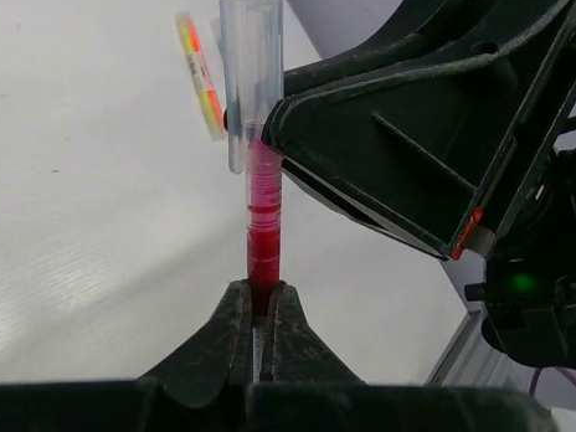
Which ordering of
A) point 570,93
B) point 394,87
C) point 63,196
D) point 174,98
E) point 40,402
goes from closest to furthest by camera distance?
point 40,402 < point 394,87 < point 570,93 < point 63,196 < point 174,98

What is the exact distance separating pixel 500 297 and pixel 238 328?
0.204 m

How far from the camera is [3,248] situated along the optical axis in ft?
1.068

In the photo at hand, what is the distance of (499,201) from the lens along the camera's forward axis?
0.177m

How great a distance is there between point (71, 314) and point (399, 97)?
286mm

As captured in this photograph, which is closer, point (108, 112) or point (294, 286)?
point (108, 112)

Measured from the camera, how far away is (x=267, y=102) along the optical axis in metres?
0.124

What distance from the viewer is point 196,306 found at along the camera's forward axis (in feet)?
1.345

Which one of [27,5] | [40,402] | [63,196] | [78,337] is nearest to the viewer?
[40,402]

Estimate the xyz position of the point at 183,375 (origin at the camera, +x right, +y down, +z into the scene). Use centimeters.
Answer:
(-1.7, 2.6, 7.8)

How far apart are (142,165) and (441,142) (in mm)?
321

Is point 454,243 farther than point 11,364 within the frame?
No

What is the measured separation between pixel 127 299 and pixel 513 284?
0.888 ft

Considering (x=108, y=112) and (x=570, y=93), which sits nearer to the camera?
(x=570, y=93)

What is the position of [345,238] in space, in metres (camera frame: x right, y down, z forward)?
(0.069, 0.028, 0.585)

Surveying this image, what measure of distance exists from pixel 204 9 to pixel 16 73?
25.9 cm

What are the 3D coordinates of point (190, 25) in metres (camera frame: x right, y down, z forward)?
(-0.109, -0.212, 0.549)

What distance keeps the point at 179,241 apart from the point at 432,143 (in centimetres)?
30.3

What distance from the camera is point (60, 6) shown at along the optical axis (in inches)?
17.32

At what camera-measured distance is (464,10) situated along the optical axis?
0.182 meters

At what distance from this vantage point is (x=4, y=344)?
303 mm

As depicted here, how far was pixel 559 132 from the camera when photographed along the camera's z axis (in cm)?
18.1

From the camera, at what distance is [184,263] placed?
41.8 cm
